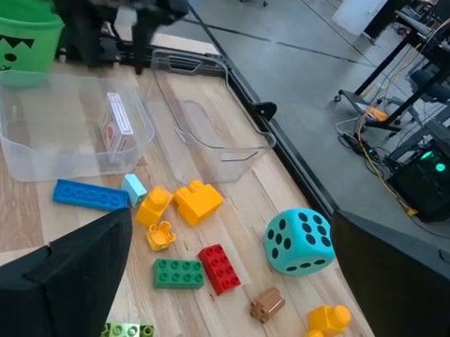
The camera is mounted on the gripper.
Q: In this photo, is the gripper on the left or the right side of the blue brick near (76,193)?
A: right
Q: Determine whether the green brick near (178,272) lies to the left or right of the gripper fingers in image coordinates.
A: left
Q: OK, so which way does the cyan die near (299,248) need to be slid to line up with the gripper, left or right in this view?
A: left
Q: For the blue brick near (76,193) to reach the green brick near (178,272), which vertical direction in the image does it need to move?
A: down
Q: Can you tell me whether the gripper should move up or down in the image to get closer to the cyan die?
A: down
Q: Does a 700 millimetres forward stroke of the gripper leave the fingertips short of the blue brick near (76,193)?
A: no
